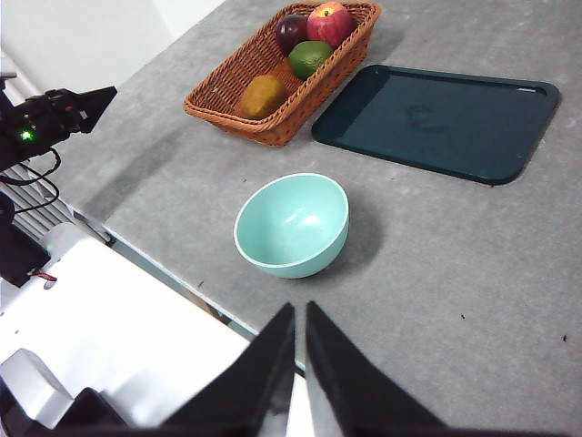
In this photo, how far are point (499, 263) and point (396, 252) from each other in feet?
0.300

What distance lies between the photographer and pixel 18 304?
53.1 centimetres

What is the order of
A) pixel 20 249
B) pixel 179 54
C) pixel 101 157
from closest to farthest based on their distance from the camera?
pixel 20 249 < pixel 101 157 < pixel 179 54

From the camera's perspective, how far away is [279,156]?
0.560 metres

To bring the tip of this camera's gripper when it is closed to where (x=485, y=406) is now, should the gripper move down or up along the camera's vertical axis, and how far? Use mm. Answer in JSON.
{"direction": "down", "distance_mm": 110}

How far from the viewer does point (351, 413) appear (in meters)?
0.069

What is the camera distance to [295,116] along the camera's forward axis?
548 millimetres

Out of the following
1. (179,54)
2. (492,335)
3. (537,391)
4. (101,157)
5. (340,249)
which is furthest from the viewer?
(179,54)

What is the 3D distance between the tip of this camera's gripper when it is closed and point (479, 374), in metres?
0.256

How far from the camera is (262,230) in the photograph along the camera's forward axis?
0.450 metres

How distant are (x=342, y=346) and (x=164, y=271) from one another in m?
0.441

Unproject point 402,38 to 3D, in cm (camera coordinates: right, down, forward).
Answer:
(16.2, -27.9, 64.3)

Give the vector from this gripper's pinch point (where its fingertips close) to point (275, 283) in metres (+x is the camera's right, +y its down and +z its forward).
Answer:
(-0.026, 0.040, 0.309)

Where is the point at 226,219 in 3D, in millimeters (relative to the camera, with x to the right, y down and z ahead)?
(-90, 3, 515)

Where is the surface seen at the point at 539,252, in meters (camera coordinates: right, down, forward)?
(0.213, 0.031, 0.364)

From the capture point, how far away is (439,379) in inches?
12.79

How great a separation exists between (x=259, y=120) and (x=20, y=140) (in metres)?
0.286

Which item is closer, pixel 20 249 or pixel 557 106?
pixel 557 106

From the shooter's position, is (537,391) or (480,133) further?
(480,133)

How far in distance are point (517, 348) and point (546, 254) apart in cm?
9.3

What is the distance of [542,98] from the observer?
470 mm

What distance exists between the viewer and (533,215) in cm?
38.8

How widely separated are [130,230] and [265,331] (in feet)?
1.659

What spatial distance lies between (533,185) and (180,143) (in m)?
0.495

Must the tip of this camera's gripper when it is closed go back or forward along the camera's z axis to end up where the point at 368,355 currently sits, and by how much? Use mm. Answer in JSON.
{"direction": "forward", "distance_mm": 231}

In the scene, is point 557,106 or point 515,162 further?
point 557,106

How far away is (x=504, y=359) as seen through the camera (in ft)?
1.050
